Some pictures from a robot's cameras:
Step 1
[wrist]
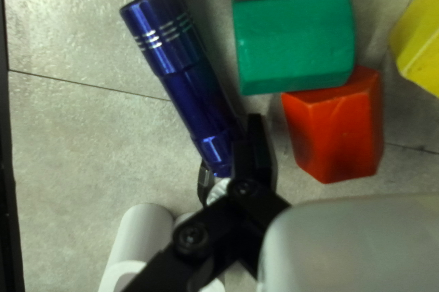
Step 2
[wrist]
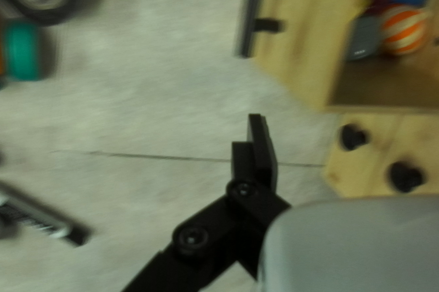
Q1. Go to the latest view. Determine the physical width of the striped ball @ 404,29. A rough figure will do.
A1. Just about 4 centimetres.

